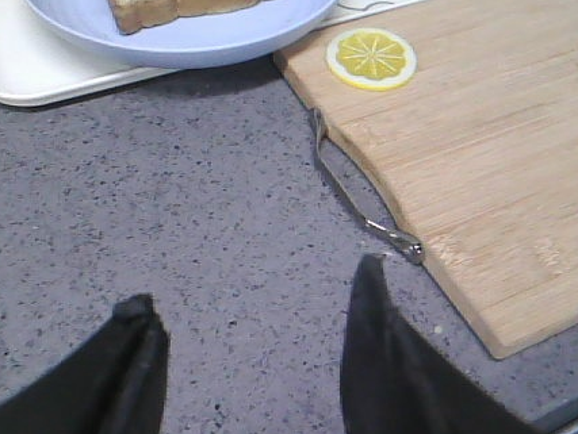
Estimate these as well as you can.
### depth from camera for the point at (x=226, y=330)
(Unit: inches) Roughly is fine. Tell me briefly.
Depth: 13 in.

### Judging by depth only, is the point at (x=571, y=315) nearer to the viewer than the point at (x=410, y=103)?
yes

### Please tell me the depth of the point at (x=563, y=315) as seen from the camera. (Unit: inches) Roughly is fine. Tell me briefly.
Around 13 in.

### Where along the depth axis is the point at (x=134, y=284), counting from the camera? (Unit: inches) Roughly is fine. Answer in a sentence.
The camera is 13 in from the point at (x=134, y=284).

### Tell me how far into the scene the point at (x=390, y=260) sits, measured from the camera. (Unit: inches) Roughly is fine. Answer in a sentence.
It's about 14 in away.

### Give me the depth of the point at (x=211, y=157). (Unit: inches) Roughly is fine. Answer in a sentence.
The camera is 15 in from the point at (x=211, y=157).

